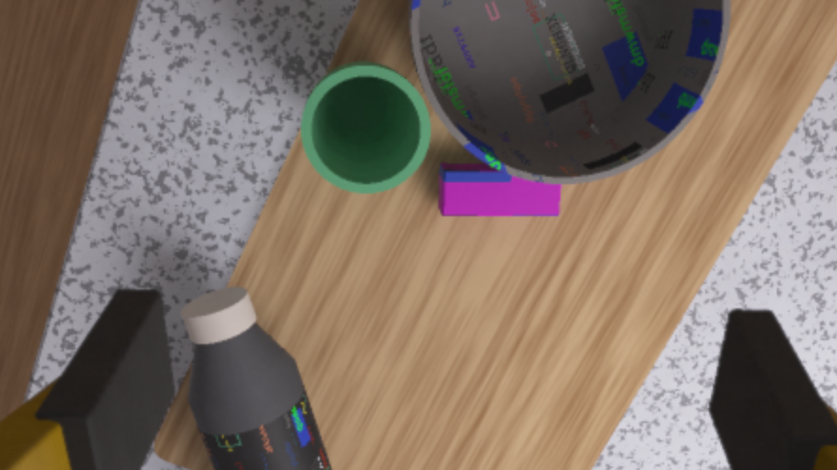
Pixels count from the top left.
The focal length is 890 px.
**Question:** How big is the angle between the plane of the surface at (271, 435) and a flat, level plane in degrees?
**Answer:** about 22°

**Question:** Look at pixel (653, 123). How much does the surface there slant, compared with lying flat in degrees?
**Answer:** about 87°

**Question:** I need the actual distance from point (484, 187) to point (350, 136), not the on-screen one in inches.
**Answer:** about 2.5 inches

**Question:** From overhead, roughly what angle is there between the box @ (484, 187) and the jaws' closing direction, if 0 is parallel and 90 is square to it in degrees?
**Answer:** about 0°

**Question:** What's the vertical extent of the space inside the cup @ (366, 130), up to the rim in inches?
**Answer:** about 2.5 inches

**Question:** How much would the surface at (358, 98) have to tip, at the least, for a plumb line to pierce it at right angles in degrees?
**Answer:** about 0°

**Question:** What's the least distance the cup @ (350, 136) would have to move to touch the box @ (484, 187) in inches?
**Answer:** about 1.0 inches

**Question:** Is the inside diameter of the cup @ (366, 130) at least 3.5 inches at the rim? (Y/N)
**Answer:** N

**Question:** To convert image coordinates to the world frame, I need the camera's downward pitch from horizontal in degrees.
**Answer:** about 72°

